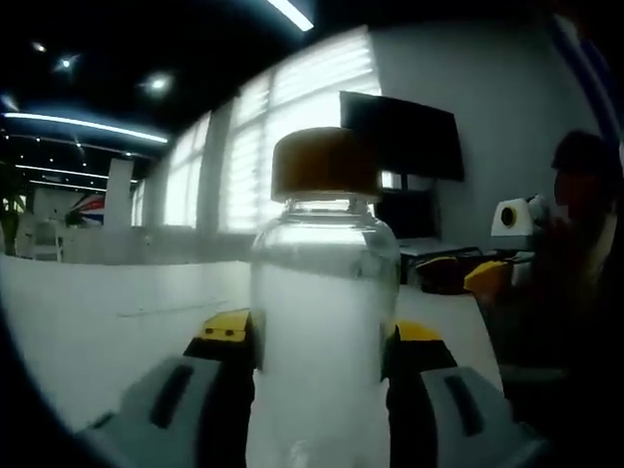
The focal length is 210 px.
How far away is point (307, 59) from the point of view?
1.67 metres

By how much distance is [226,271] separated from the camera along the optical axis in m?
0.90

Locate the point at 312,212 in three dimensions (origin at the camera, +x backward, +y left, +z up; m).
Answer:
(-0.079, 0.000, 0.008)

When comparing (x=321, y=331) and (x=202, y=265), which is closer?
(x=321, y=331)

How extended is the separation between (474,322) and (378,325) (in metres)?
0.40

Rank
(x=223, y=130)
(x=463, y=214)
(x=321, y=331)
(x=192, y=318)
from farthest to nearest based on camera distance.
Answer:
1. (x=223, y=130)
2. (x=463, y=214)
3. (x=192, y=318)
4. (x=321, y=331)

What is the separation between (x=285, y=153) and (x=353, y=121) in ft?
2.89

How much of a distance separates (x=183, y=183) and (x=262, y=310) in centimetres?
348.2

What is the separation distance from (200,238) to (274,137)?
1475 millimetres

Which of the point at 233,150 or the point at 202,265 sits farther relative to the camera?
the point at 233,150

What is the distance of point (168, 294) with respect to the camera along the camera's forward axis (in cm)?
46.4

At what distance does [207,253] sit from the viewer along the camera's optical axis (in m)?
2.21

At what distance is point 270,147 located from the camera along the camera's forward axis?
1.81 metres

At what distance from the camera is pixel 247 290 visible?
2.023 ft

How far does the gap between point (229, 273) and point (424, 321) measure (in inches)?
30.31

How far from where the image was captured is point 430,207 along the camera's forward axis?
40.44 inches

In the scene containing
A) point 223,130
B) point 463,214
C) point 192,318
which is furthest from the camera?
point 223,130

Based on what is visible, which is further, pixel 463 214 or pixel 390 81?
pixel 390 81

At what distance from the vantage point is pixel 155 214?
371.4 cm

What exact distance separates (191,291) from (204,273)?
0.29 meters

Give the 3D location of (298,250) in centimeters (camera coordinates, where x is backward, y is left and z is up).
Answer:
(-7.3, 0.5, -0.6)

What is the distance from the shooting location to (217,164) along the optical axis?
227.0cm

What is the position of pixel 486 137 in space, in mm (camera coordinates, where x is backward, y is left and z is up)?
(-824, -1027, 561)
